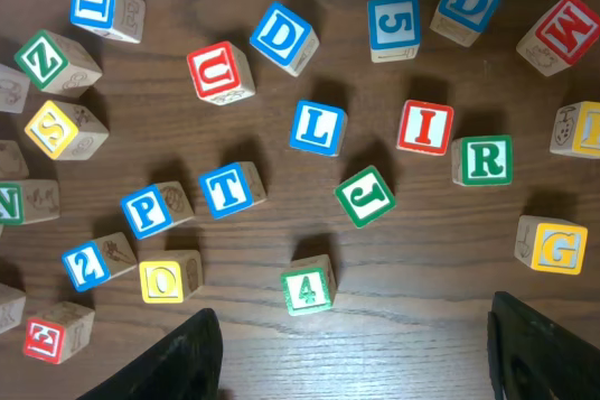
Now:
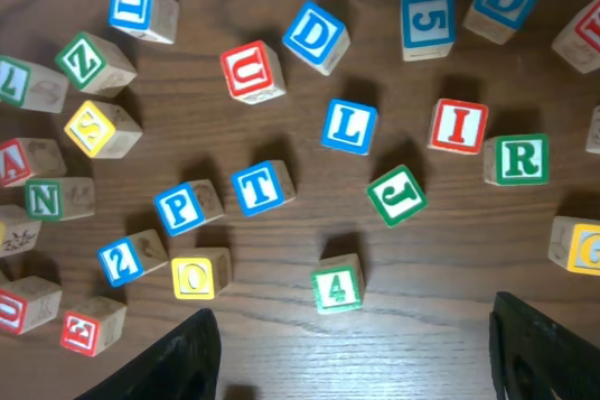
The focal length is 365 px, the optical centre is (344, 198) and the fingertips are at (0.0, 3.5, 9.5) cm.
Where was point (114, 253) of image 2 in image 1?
[79, 257]
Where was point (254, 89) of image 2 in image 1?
[222, 89]
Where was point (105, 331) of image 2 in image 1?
[71, 337]
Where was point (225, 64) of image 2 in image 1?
[192, 64]
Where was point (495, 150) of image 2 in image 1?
[461, 151]
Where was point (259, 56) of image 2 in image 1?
[226, 57]
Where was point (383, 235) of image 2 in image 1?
[354, 236]
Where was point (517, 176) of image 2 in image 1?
[482, 176]
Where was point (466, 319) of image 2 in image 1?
[437, 318]
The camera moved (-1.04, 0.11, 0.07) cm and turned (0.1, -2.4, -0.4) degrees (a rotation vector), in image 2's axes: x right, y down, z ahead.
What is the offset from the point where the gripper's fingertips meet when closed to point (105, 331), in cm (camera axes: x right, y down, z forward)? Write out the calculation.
In image 1: (71, 337)
Lens distortion: small, but the point shifts too little to triangulate reliably
Depth by eye: about 27.7 cm
Right of the camera: about -18.4 cm
Down from the camera: about 10.2 cm
From the fingertips = (right, down, depth) - fingertips = (-18.4, 10.2, 27.7) - (0.0, 3.5, 9.5) = (-18.4, 6.7, 18.2) cm
Between the fingers? no
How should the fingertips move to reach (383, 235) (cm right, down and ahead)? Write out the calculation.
In image 1: (354, 236)
Lens distortion: small
Corrected for the turn = (354, 236) rotated by (-0.1, 2.4, 0.4) degrees = (369, 237)
Disparity in x = 369 - 383 = -14 px
Pixels from centre = 369 - 344 = 25 px
Depth = (focal length * move right - pixels from centre * move ahead) / disparity = (365 * (-1.04) - 25 * 0.07) / (-14) = (-379.6 - 1.75) / (-14) = -381.35 / (-14) = 27.2 cm
Right of the camera = (x - centre x) * depth / focal length = (383 - 344) * 27.2 / 365 = 2.9 cm
Down from the camera = (y - centre y) * depth / focal length = (235 - 198) * 27.2 / 365 = 2.8 cm
From the fingertips = (right, down, depth) - fingertips = (2.9, 2.8, 27.2) - (0.0, 3.5, 9.5) = (2.9, -0.7, 17.7) cm
Between the fingers? no
